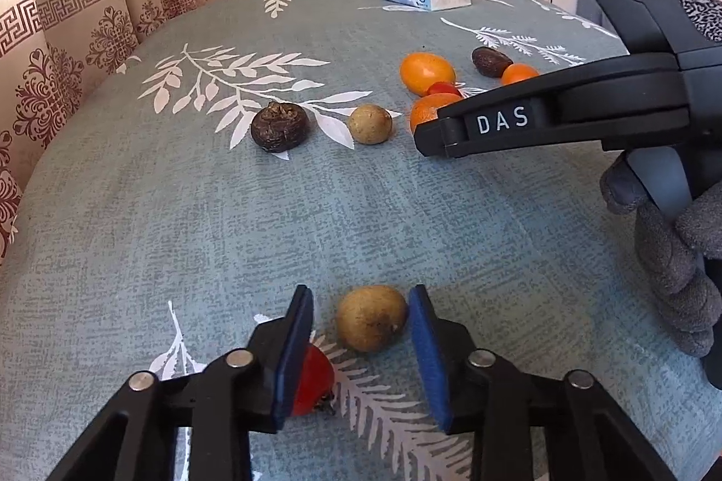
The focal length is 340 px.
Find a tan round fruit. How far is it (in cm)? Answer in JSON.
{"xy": [371, 316], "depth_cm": 11.9}
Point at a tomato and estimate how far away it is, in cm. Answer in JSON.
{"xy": [313, 394], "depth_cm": 10.4}
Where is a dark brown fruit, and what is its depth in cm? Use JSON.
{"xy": [280, 125], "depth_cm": 21.2}
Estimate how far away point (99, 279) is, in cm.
14.6
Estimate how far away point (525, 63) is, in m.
0.303
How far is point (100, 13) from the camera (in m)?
0.388
